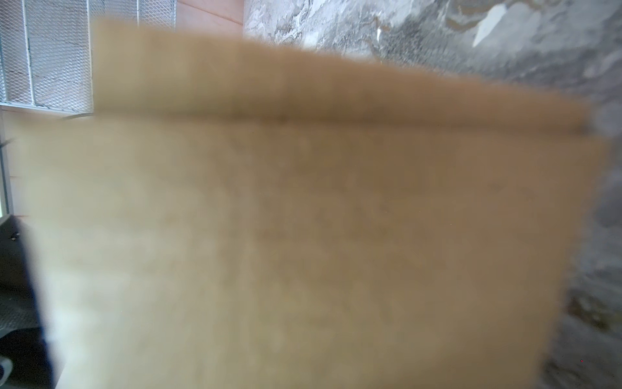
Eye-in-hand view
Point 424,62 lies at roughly 10.8 cm from the camera.
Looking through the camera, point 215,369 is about 5.0 cm away.
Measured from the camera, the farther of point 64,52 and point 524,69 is point 64,52.
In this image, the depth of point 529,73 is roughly 7.4 cm.
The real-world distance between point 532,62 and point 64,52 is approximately 64.9 cm.
